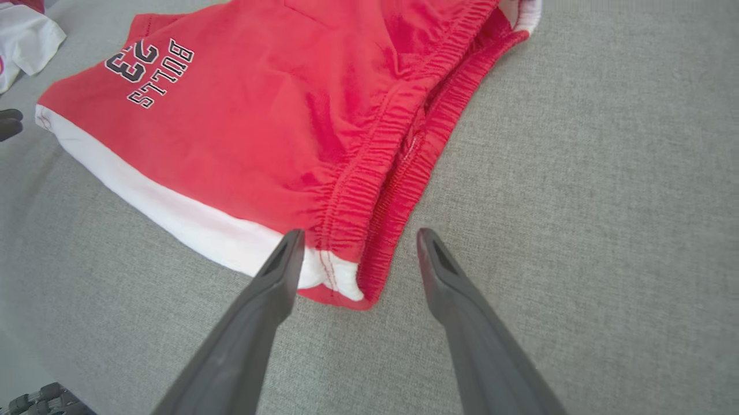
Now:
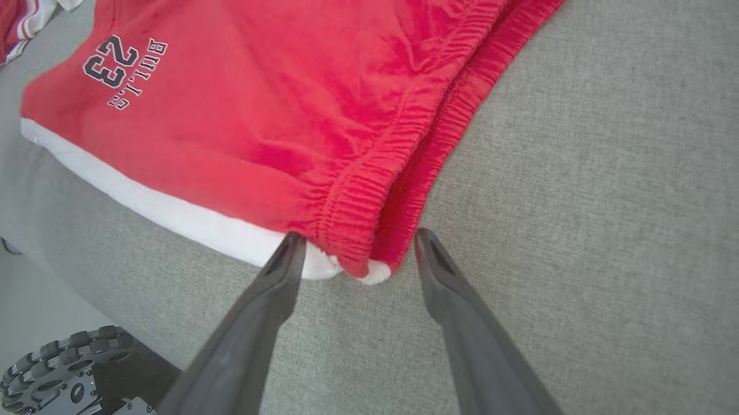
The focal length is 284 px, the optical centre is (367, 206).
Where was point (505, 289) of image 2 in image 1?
[417, 402]
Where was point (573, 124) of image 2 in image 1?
[483, 236]
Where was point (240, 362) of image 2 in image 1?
on the gripper
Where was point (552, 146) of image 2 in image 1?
[464, 257]
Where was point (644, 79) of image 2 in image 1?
[553, 188]
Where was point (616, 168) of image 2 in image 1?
[521, 283]
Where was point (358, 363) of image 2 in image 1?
out of view
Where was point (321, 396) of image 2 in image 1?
out of view
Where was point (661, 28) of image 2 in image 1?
[575, 132]
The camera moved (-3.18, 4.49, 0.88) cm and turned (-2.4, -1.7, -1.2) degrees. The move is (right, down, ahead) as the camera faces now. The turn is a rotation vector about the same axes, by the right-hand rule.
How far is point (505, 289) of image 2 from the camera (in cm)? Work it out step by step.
Match in image 1: (417, 402)
Lens distortion: small
Without the rotation = (417, 402) rotated by (2.4, 1.7, 1.2) degrees = (420, 387)
Disparity in y = 387 - 289 = 98 px
Pixels from centre = 387 - 206 = 181 px
Depth = (focal length * move down - pixels from centre * move ahead) / disparity = (284 * 4.49 - 181 * 0.88) / 98 = (1275.16 - 159.28) / 98 = 1115.88 / 98 = 11.4 cm
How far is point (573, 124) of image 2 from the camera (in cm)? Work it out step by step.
Match in image 1: (483, 236)
Lens distortion: small
Without the rotation = (483, 236) rotated by (2.4, 1.7, 1.2) degrees = (492, 227)
Disparity in y = 227 - 124 = 103 px
Pixels from centre = 227 - 206 = 21 px
Depth = (focal length * move down - pixels from centre * move ahead) / disparity = (284 * 4.49 - 21 * 0.88) / 103 = (1275.16 - 18.48) / 103 = 1256.68 / 103 = 12.2 cm
